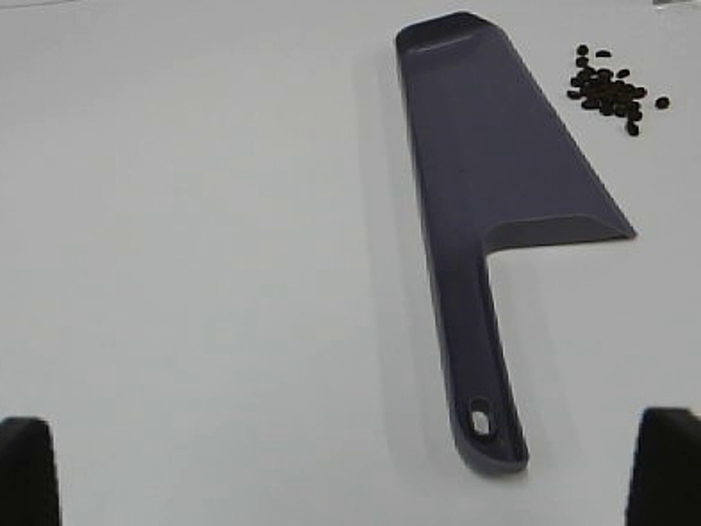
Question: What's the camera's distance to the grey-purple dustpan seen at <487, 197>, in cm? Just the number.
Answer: 50.4

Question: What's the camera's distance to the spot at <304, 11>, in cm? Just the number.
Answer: 64.0

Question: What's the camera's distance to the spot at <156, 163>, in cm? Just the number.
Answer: 54.1

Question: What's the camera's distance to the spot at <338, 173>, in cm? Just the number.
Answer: 52.7

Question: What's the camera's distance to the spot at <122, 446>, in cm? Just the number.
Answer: 41.3

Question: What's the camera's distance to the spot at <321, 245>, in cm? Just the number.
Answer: 48.9

